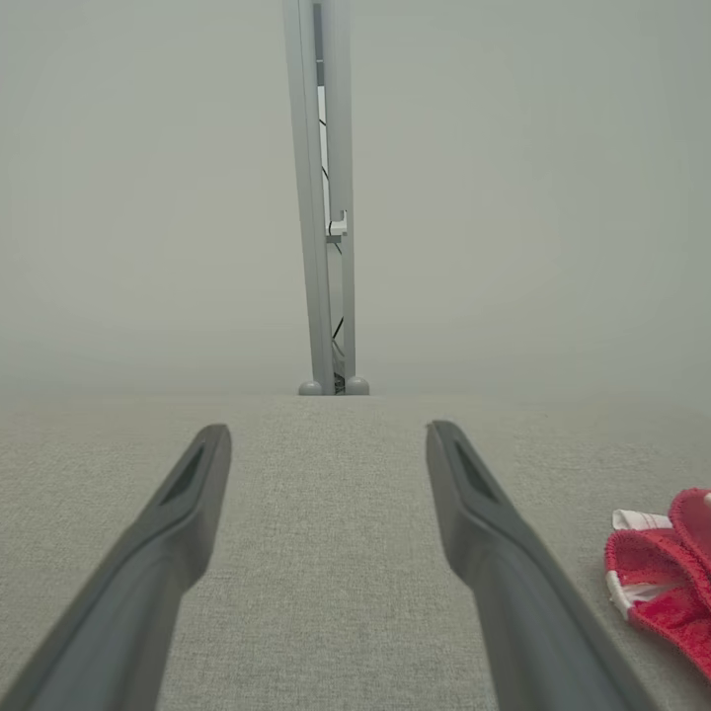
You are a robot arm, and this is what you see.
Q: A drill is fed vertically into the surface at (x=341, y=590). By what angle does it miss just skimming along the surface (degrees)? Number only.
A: 90
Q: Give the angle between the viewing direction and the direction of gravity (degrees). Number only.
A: 68
